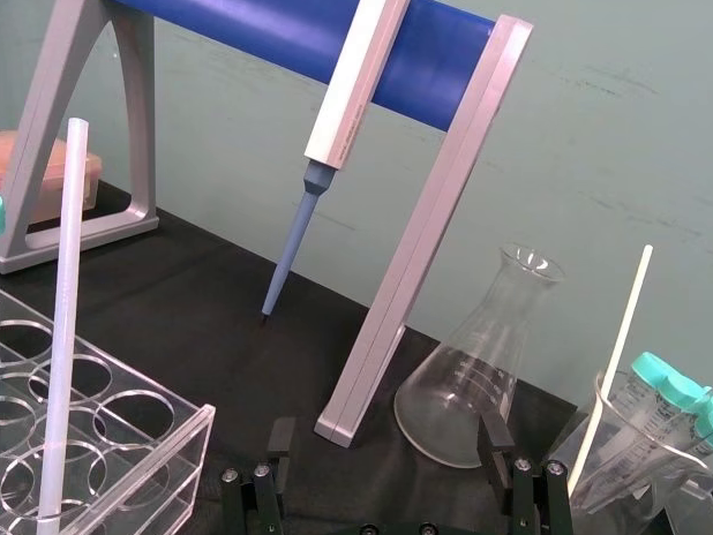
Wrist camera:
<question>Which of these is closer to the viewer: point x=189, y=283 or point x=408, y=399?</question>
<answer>The closer one is point x=408, y=399.</answer>
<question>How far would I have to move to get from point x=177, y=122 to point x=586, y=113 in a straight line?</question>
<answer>Estimated: 640 mm.</answer>
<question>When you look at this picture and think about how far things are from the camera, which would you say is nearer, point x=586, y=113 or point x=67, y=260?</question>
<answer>It looks like point x=67, y=260 is nearer.</answer>
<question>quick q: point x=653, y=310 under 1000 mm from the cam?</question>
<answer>Yes</answer>
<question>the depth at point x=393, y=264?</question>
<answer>275 mm or so.</answer>
